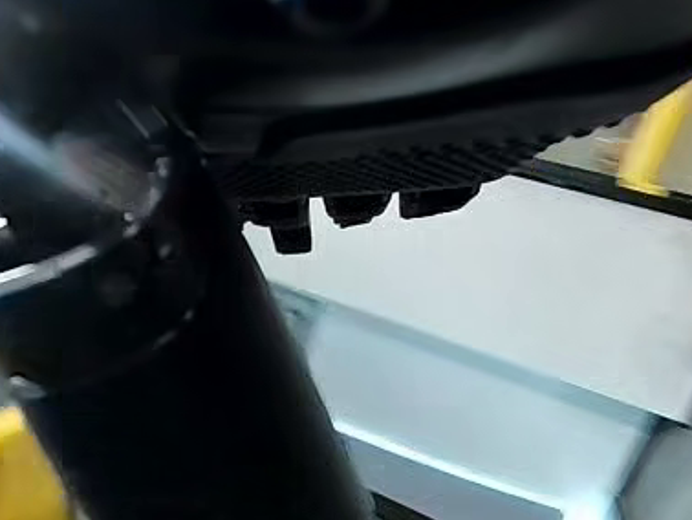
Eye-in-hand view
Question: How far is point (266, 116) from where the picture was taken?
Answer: Approx. 2.2 inches.

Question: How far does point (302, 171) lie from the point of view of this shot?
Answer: Approx. 2.8 inches.

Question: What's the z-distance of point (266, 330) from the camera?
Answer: Approx. 2.4 inches.

